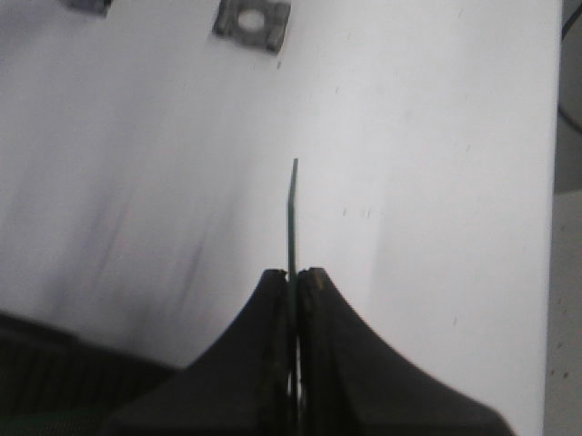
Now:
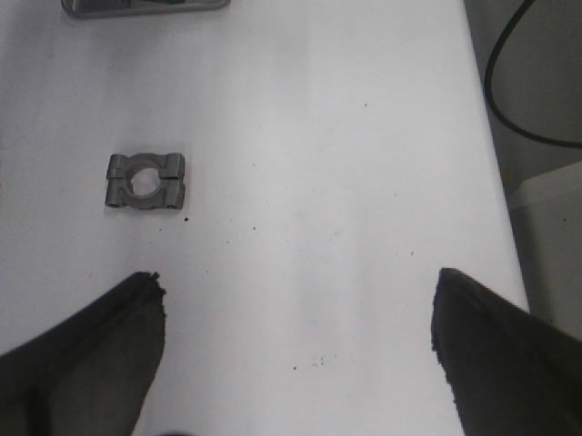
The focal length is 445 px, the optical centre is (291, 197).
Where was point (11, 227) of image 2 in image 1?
[120, 25]
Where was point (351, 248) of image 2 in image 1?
[419, 125]
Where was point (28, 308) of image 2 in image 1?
[123, 95]
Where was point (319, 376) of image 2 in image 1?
[367, 215]
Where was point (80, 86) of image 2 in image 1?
out of view
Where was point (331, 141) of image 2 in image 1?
[423, 36]
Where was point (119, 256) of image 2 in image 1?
[213, 76]
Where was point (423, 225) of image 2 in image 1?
[485, 124]
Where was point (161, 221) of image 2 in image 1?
[257, 59]
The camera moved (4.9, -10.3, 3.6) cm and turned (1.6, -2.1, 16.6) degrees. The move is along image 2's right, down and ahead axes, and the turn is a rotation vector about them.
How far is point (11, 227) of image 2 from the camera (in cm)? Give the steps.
Same point in image 1: (120, 25)
Lens distortion: small
Without the rotation = (120, 25) rotated by (-1.6, 2.1, -16.6) degrees = (101, 94)
Parallax in y = 94 - 227 = -133 px
Pixels from centre = 94 - 197 = -103 px
Depth = (focal length * move down - pixels from centre * move ahead) / parallax = (445 * (-10.3) - (-103) * 3.6) / (-133) = (-4583.5 - (-370.8)) / (-133) = -4212.7 / (-133) = 31.7 cm
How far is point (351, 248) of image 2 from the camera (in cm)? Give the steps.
Same point in image 1: (419, 125)
Lens distortion: small
Without the rotation = (419, 125) rotated by (-1.6, 2.1, -16.6) degrees = (412, 101)
Parallax in y = 101 - 248 = -147 px
Pixels from centre = 101 - 197 = -96 px
Depth = (focal length * move down - pixels from centre * move ahead) / parallax = (445 * (-10.3) - (-96) * 3.6) / (-147) = (-4583.5 - (-345.6)) / (-147) = -4237.9 / (-147) = 28.8 cm
